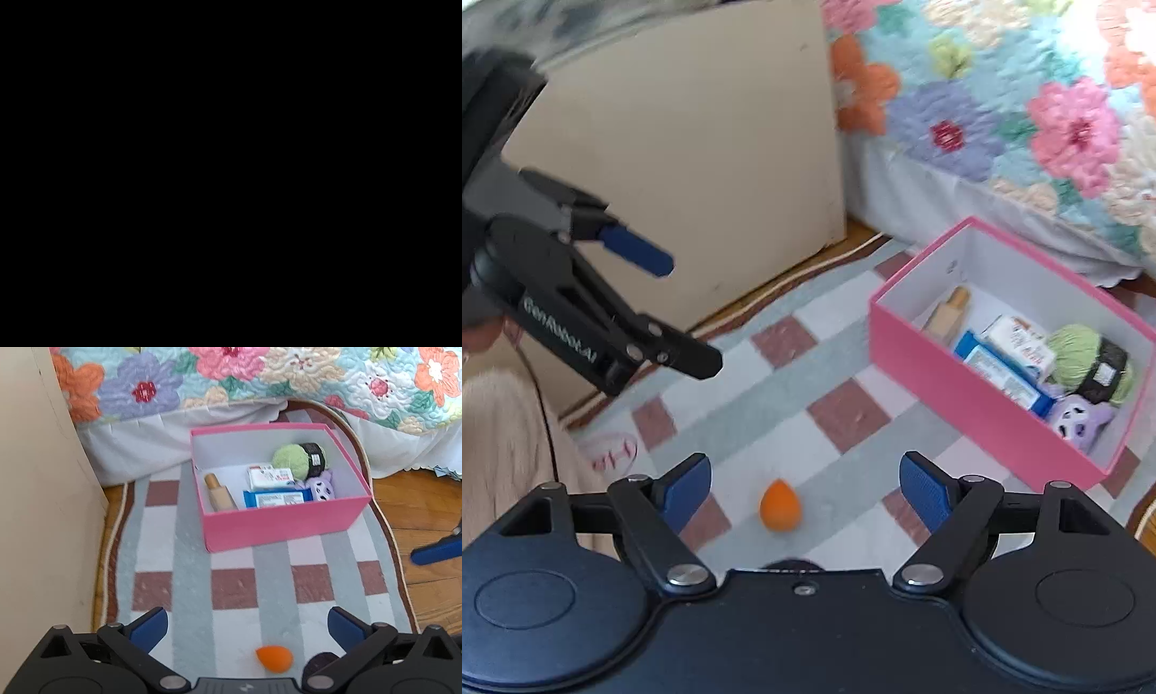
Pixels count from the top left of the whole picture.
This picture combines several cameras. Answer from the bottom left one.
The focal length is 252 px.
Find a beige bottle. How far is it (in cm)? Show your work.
Position in the image: (217, 493)
Edge pixels: (209, 497), (227, 488)
Span in the image = sqrt((227 - 209)**2 + (497 - 488)**2) = 20 px
True span ~ 3.6 cm
Depth = focal length * true span / span in the image = 252 * 3.6 / 20 = 45.4 cm
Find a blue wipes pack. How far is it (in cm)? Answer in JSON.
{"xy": [278, 498], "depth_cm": 43.2}
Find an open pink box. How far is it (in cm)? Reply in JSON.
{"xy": [286, 525], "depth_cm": 39.4}
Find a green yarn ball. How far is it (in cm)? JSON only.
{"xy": [291, 459], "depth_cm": 45.0}
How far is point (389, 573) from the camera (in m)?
0.431
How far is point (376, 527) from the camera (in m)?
0.482
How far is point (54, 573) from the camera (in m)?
0.253
